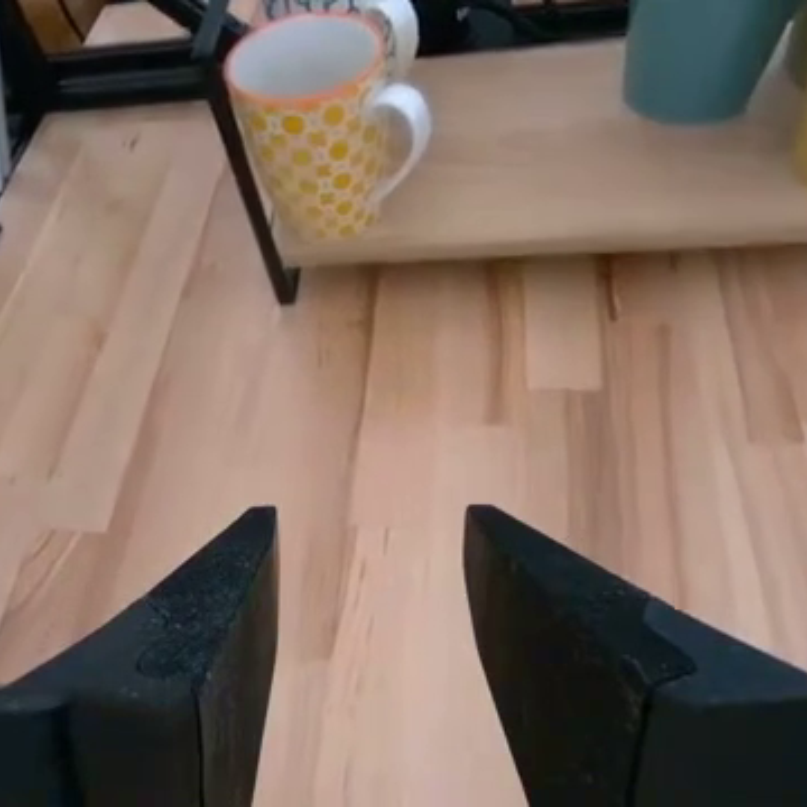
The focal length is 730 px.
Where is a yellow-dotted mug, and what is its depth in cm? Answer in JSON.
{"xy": [319, 99], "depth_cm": 35.6}
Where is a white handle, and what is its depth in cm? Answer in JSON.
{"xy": [397, 101], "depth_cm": 36.5}
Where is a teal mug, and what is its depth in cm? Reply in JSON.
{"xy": [702, 43], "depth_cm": 41.1}
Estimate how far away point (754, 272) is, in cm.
43.8
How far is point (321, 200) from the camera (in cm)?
41.1
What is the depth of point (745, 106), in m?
0.449
